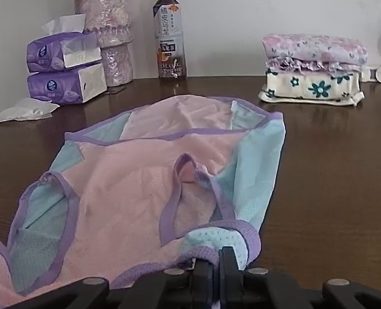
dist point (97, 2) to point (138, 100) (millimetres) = 258
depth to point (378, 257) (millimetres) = 233
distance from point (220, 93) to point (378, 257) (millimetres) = 492
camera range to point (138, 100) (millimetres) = 694
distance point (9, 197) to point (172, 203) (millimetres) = 194
